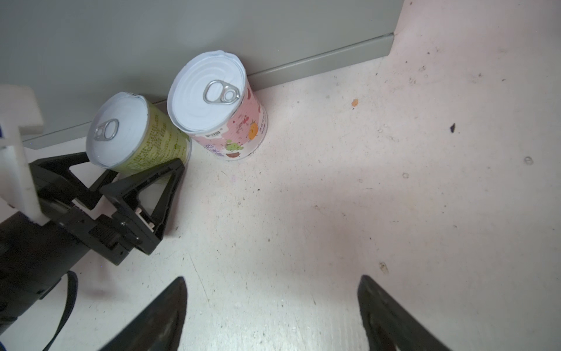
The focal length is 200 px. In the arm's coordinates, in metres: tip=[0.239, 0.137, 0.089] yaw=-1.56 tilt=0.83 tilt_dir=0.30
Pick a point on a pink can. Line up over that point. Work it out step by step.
Pink can: pixel (212, 103)
Going straight down, the gripper lands at: (295, 268)
Gap right in the image ≈ -0.052 m
Gap up in the image ≈ 0.122 m
Image right, in the arm's axes = (cos(yaw), sin(yaw)) = (cos(-1.56), sin(-1.56)) = (0.011, -1.000)
Image up, in the arm's axes = (-sin(yaw), cos(yaw)) = (1.000, 0.011)
Move = gap right × image right + gap up × image up = -0.052 × (0.011, -1.000) + 0.122 × (1.000, 0.011) = (0.121, 0.053) m
Target = tip + move = (0.239, 0.137) + (0.121, 0.053) = (0.360, 0.190) m
Length of the move = √(0.121² + 0.053²) = 0.132 m
Lined up before moving (within 0.02 m)? 0.132 ≥ 0.02, so no
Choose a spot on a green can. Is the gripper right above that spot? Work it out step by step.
Green can: pixel (121, 133)
Going straight down, the gripper lands at: (295, 268)
Gap right in the image ≈ -0.147 m
Gap up in the image ≈ 0.112 m
Image right, in the arm's axes = (cos(yaw), sin(yaw)) = (cos(-1.56), sin(-1.56)) = (0.011, -1.000)
Image up, in the arm's axes = (-sin(yaw), cos(yaw)) = (1.000, 0.011)
Move = gap right × image right + gap up × image up = -0.147 × (0.011, -1.000) + 0.112 × (1.000, 0.011) = (0.110, 0.148) m
Target = tip + move = (0.239, 0.137) + (0.110, 0.148) = (0.349, 0.285) m
Length of the move = √(0.110² + 0.148²) = 0.184 m
Lined up (within 0.02 m)? 0.184 ≥ 0.02, so no
